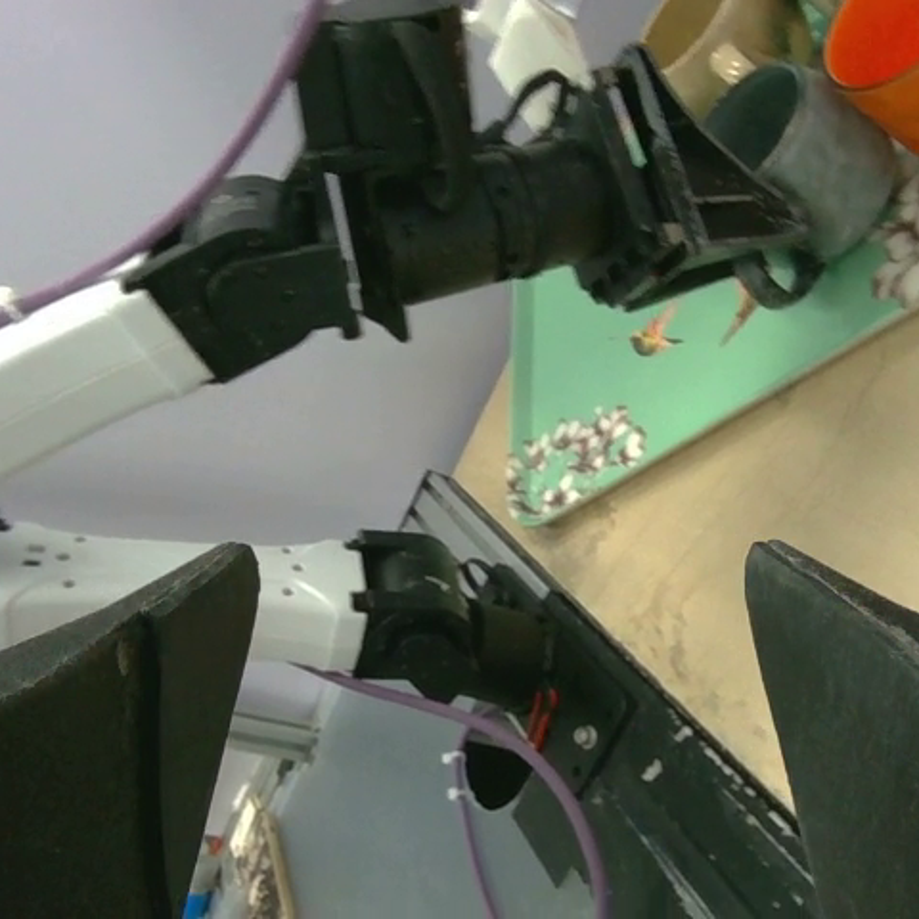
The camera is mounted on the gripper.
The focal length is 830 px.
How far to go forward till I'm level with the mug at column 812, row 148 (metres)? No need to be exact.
0.29
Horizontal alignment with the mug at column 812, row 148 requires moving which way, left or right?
right
